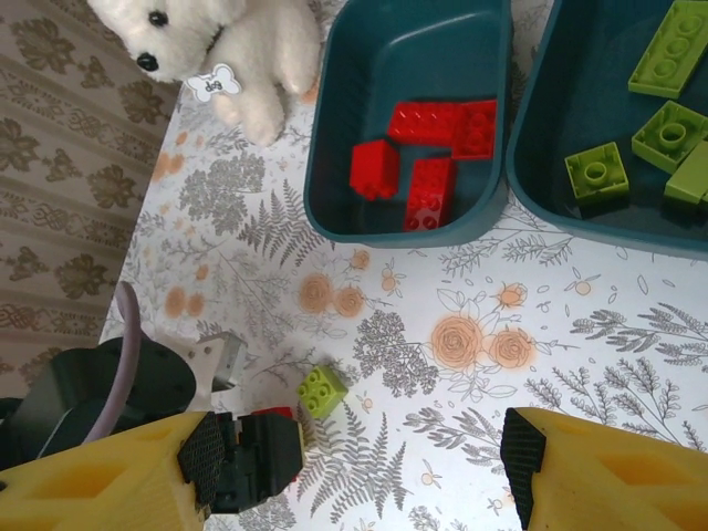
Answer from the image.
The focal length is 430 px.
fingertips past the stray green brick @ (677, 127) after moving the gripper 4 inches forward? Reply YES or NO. NO.
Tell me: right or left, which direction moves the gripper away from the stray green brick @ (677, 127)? Left.
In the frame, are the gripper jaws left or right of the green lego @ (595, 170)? Left.
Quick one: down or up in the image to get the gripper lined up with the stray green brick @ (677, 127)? Up.
